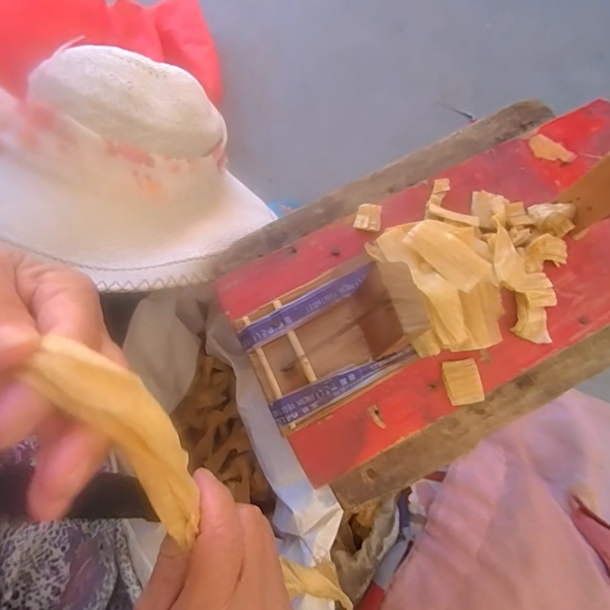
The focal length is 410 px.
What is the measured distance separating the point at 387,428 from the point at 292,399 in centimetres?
7.4

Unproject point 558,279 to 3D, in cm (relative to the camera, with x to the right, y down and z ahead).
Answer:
(19.6, -2.0, 31.8)

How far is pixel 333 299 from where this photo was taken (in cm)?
29.3

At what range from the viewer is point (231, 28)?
3.008 ft

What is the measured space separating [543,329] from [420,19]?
94.1 cm

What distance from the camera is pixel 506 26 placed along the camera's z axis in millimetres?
945

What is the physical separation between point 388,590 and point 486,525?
14.2 cm

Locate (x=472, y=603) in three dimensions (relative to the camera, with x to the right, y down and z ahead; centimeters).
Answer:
(18.7, 33.4, 46.0)

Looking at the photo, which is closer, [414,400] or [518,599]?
[414,400]

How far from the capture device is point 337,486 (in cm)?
29.1

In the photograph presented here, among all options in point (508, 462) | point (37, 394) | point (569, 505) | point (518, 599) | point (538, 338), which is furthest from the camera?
point (569, 505)

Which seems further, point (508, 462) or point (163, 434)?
point (508, 462)

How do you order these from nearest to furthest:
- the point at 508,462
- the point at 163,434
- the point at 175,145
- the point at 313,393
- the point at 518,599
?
the point at 163,434 < the point at 313,393 < the point at 175,145 < the point at 518,599 < the point at 508,462

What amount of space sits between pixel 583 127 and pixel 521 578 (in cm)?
46.8

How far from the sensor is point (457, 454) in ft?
0.973

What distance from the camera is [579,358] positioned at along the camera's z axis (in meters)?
0.314

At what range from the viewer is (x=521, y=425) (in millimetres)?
711

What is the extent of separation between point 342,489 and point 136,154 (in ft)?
0.972

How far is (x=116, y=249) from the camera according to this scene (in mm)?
328

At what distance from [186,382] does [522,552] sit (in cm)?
42.5

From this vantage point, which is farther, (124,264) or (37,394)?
(124,264)

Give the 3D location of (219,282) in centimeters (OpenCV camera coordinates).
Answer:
(-6.6, -1.8, 31.8)

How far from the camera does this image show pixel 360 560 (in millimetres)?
512
